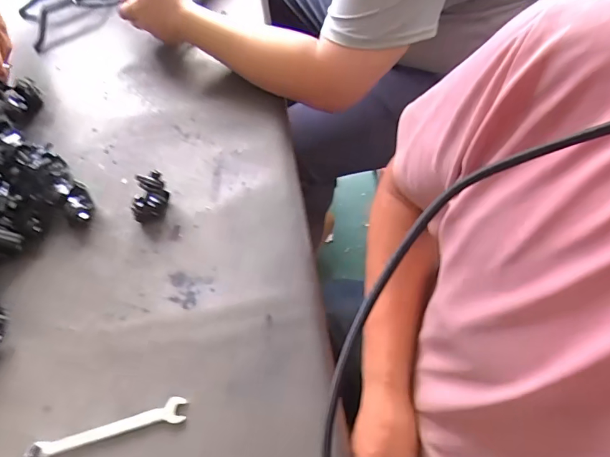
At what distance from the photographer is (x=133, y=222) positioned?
58.8 cm

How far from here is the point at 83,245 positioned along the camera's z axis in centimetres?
57.4

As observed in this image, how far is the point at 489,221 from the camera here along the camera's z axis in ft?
0.924

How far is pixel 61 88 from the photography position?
2.323 feet

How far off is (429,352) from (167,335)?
29.2 cm

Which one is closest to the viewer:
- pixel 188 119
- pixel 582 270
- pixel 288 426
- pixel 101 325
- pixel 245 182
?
pixel 582 270

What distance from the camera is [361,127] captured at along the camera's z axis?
75.4 centimetres

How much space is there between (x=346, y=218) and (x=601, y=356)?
1170 millimetres

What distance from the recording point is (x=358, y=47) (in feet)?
1.897

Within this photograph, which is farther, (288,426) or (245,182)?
(245,182)

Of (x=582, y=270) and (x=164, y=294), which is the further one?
(x=164, y=294)

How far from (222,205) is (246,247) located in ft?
0.248

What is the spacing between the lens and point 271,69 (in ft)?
2.062

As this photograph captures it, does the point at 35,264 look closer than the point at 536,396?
No

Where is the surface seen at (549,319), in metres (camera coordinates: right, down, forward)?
(0.141, 0.052, 0.257)

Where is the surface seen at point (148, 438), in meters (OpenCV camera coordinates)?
(-0.165, 0.221, 0.467)

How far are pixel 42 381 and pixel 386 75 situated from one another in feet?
1.970

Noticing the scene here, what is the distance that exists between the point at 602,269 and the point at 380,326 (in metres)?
0.263

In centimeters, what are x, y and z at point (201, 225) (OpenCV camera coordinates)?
(-13.7, -0.5, 57.9)

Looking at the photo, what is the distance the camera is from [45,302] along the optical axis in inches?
21.04

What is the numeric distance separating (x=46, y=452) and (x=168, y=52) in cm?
59.0

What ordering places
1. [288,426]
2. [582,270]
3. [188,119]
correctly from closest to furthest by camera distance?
1. [582,270]
2. [288,426]
3. [188,119]

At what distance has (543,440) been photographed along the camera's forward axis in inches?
11.55
